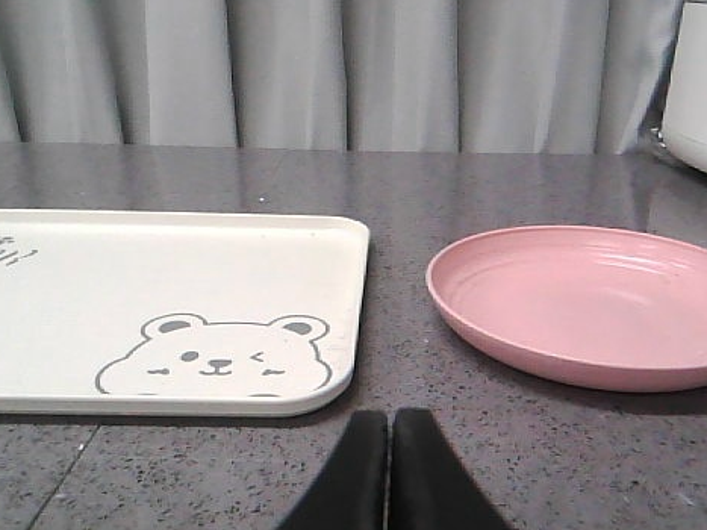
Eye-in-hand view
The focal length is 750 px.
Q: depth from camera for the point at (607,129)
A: 84.1 centimetres
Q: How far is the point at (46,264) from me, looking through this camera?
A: 52.0 centimetres
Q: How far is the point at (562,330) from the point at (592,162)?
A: 44.3 centimetres
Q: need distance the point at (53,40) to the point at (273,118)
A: 25.2 centimetres
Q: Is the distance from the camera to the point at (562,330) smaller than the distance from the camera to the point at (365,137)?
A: Yes
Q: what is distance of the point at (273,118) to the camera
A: 87.2 centimetres
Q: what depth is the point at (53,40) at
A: 85.7 centimetres
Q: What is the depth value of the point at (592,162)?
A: 80.6 centimetres
